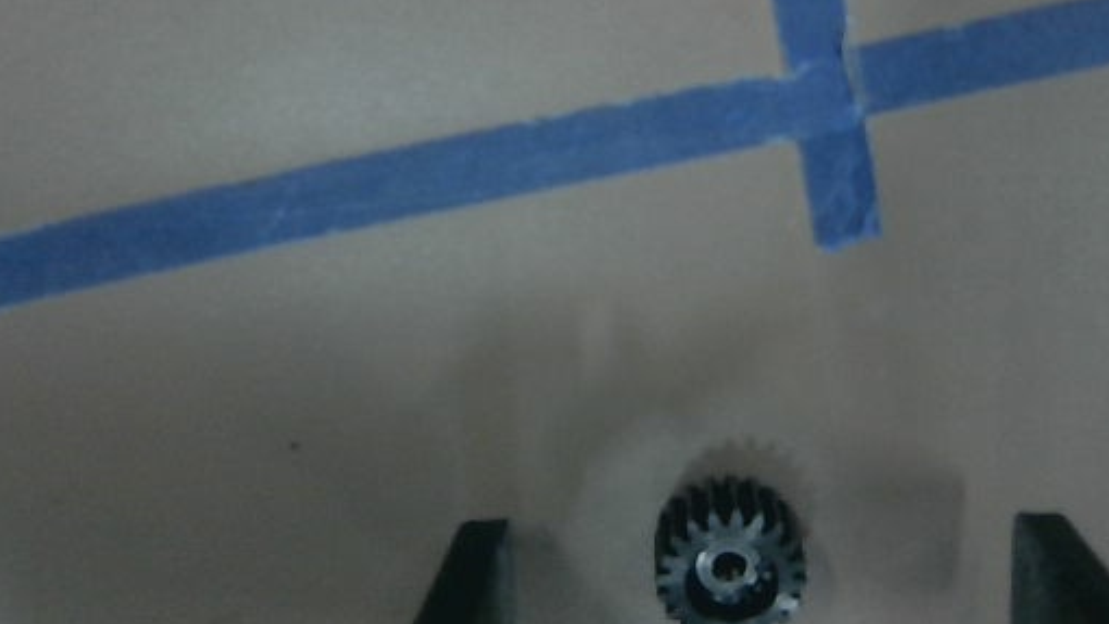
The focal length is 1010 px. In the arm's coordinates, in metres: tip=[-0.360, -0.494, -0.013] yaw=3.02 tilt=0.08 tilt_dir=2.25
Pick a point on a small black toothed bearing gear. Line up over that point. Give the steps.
Small black toothed bearing gear: pixel (729, 553)
Spot straight below the gripper: (758, 554)
Error right in the picture ≈ -0.006 m
Error up in the picture ≈ 0.005 m
Picture right, in the arm's axes = (cos(yaw), sin(yaw)) = (cos(3.02), sin(3.02)) = (-0.993, 0.121)
Picture up, in the arm's axes = (-sin(yaw), cos(yaw)) = (-0.121, -0.993)
Move = error right * picture right + error up * picture up = -0.006 * (-0.993, 0.121) + 0.005 * (-0.121, -0.993) = (0.005, -0.006) m
New position = tip + move = (-0.360, -0.494) + (0.005, -0.006) = (-0.355, -0.500) m
Distance to move = sqrt(0.005^2 + (-0.006)^2) = 0.008 m
Lined up to begin with (within 0.02 m)? 0.008 < 0.02, so yes
